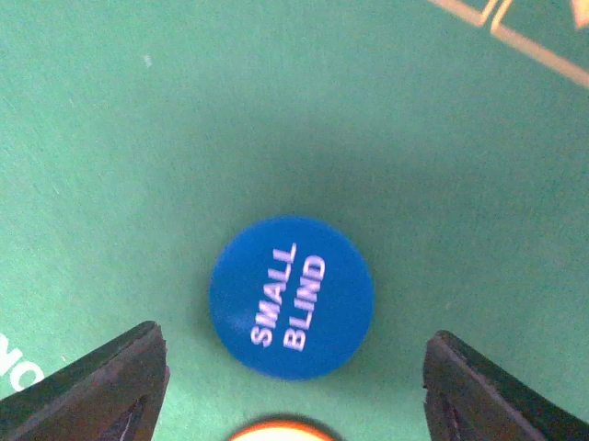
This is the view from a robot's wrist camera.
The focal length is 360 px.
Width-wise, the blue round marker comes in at 48mm.
